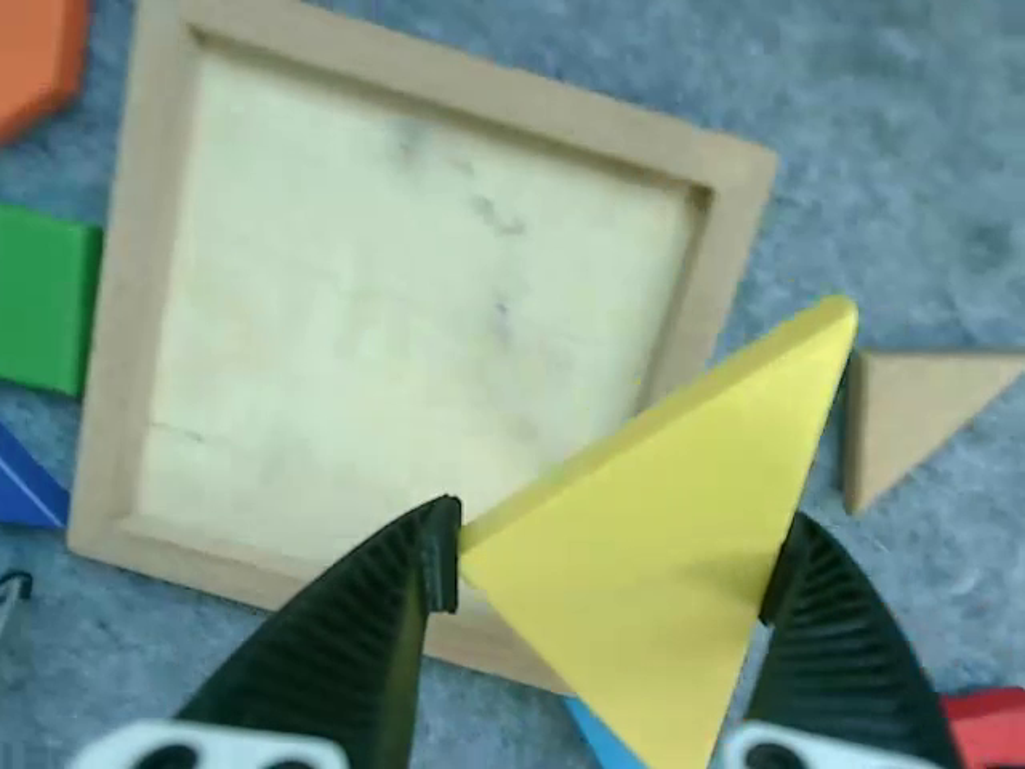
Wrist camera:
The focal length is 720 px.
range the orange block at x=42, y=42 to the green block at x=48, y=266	42 millimetres
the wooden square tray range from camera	147 millimetres
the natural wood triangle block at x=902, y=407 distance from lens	143 millimetres
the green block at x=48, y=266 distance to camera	143 millimetres
